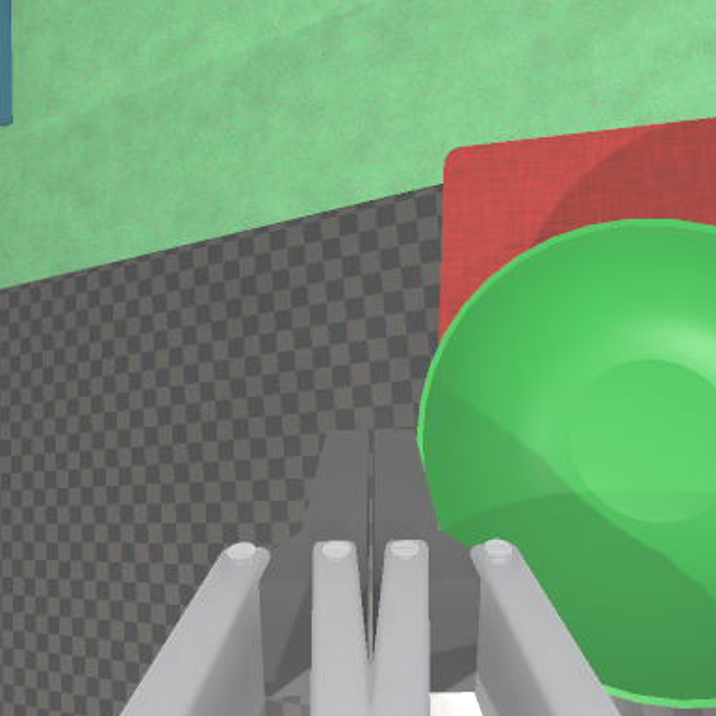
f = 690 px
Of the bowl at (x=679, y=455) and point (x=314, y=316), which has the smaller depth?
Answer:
The bowl at (x=679, y=455).
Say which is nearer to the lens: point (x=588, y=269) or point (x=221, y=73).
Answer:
Point (x=588, y=269).
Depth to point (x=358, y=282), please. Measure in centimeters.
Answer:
42.3 centimetres.
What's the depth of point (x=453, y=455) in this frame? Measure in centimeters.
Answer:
34.0 centimetres.
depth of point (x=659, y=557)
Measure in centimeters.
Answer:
32.7 centimetres.
